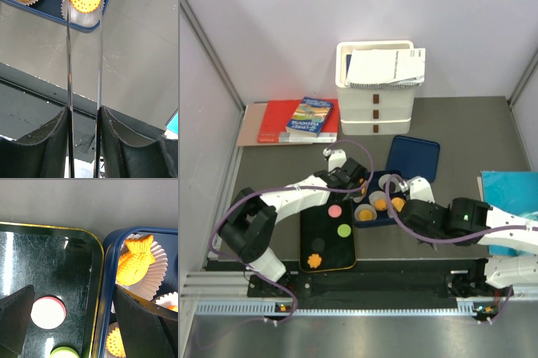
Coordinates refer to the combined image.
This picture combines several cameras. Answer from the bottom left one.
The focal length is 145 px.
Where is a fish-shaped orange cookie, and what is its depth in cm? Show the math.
Position in the image: (135, 263)
Edge pixels: (133, 284), (140, 238)
Span in the image = sqrt((140 - 133)**2 + (284 - 238)**2) = 47 px
True span ~ 5.5 cm
Distance = focal length * true span / span in the image = 145 * 5.5 / 47 = 17.0 cm
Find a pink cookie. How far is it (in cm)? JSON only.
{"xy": [48, 312], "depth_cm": 19.2}
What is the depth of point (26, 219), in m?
0.173
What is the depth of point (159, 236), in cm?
17.3
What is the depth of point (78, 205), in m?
0.169
